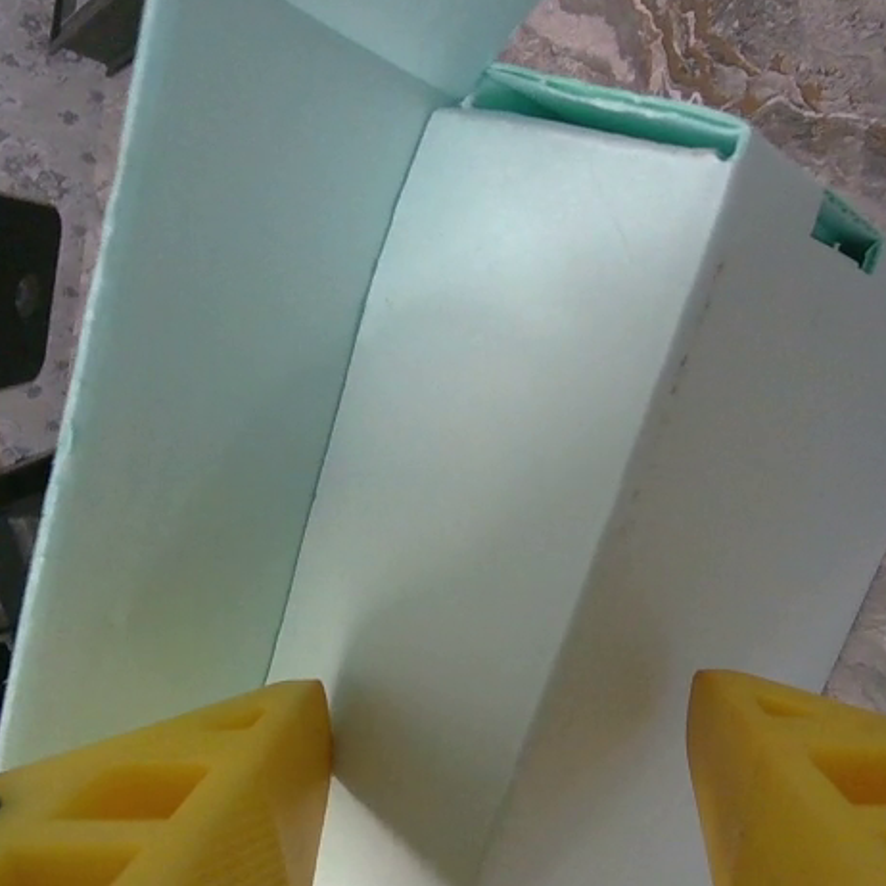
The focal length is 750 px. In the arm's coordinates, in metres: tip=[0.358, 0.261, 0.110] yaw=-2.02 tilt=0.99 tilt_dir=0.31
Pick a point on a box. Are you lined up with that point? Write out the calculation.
Box: pixel (503, 407)
Spot straight below the gripper: (511, 712)
Gap right in the image ≈ 0.016 m
Gap up in the image ≈ 0.034 m
Image right, in the arm's axes = (cos(yaw), sin(yaw)) = (cos(-2.02), sin(-2.02)) = (-0.434, -0.901)
Image up, in the arm's axes = (-sin(yaw), cos(yaw)) = (0.901, -0.434)
Move = gap right × image right + gap up × image up = 0.016 × (-0.434, -0.901) + 0.034 × (0.901, -0.434) = (0.024, -0.029) m
Target = tip + move = (0.358, 0.261) + (0.024, -0.029) = (0.382, 0.232) m
Distance to move = √(0.024² + (-0.029)²) = 0.038 m
Lined up (within 0.02 m)? 0.038 ≥ 0.02, so no
